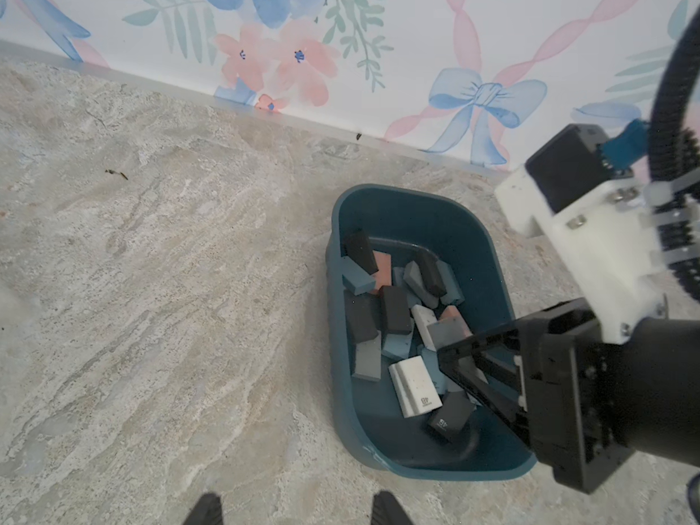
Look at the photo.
From the look of it, the blue eraser at pixel <358, 281> is 35.7 cm from the camera.
To bring the tool in line with the blue eraser at pixel <358, 281>, nudge it right.
